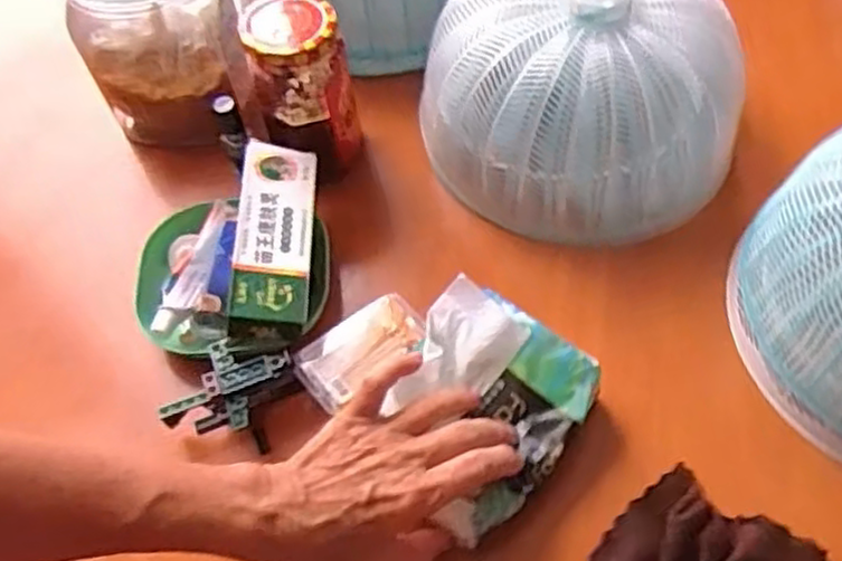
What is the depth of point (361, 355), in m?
0.515
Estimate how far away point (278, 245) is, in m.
0.524
